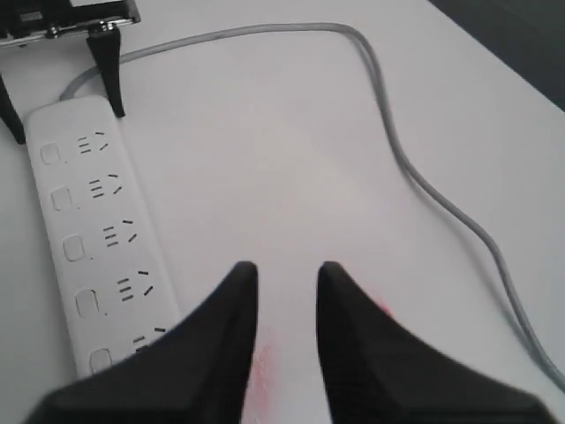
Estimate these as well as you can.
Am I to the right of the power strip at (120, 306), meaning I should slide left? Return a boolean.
true
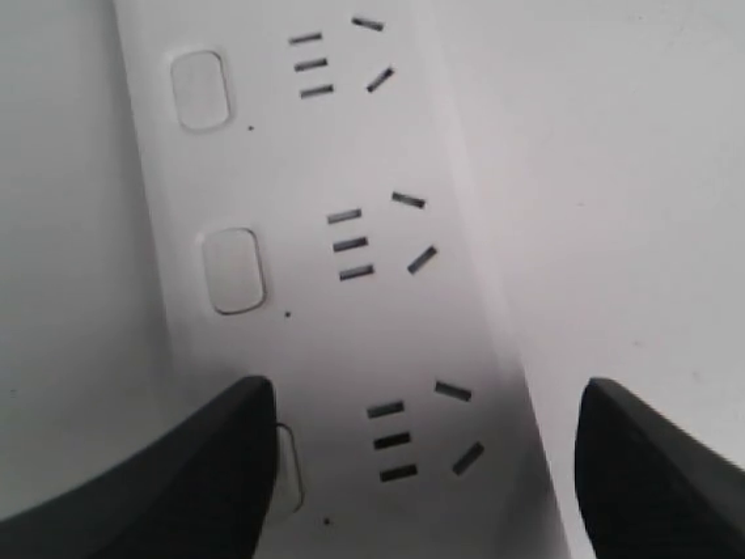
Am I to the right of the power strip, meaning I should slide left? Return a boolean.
true
